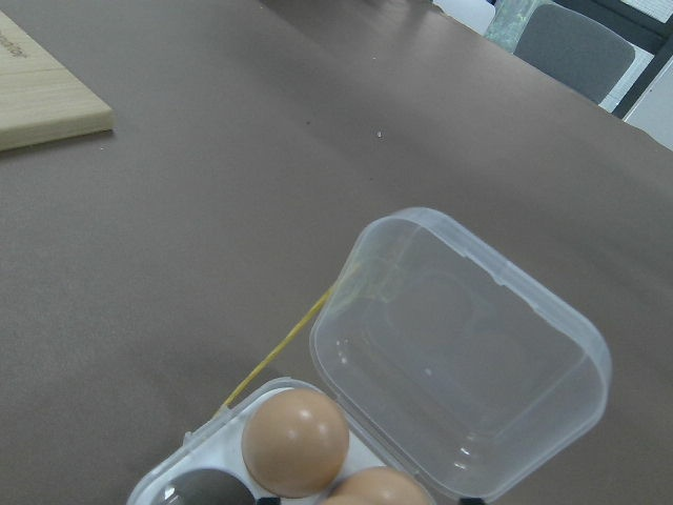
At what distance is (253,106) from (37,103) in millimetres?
197

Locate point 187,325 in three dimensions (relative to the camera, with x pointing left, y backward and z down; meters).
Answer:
(0.083, -0.271, 0.039)

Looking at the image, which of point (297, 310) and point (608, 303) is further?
point (608, 303)

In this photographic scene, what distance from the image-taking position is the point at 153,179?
35.0 centimetres

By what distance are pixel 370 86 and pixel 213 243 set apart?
393 mm

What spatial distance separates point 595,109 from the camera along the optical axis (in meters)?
0.97

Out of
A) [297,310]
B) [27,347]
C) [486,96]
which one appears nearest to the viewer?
[27,347]

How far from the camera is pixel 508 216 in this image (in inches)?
19.81

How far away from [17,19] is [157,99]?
0.16 m

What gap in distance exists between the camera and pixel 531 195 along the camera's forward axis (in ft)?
1.84

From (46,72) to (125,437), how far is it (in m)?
0.30

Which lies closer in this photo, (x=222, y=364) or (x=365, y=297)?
(x=365, y=297)

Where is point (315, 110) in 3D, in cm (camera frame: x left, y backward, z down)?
(2.3, -52.5, -15.5)

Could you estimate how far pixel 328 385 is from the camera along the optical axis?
0.884 feet

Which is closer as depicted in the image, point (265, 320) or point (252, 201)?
point (265, 320)

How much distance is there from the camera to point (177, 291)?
285 mm

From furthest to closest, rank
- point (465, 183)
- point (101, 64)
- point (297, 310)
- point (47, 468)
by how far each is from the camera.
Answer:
point (465, 183)
point (101, 64)
point (297, 310)
point (47, 468)

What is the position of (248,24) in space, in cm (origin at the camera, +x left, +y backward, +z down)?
(11.6, -64.3, -30.3)

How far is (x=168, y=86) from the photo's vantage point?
0.45 metres

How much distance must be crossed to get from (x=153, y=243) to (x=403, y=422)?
18.4 centimetres

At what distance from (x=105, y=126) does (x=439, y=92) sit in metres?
0.49

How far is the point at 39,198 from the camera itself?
11.82 inches

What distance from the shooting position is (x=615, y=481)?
11.70 inches
